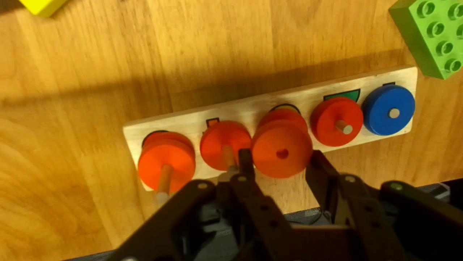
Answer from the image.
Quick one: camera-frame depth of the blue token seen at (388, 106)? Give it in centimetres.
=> 18.1
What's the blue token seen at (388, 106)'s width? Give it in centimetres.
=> 3.5
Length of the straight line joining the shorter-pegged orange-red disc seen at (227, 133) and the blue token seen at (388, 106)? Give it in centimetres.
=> 11.1
